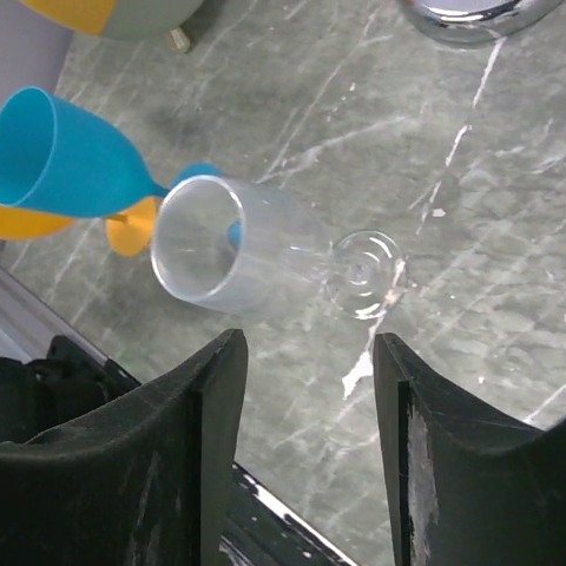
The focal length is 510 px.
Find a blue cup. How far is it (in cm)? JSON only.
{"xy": [64, 164], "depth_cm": 32.6}
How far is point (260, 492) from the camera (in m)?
0.42
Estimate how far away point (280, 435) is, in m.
0.41
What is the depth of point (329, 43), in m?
0.42
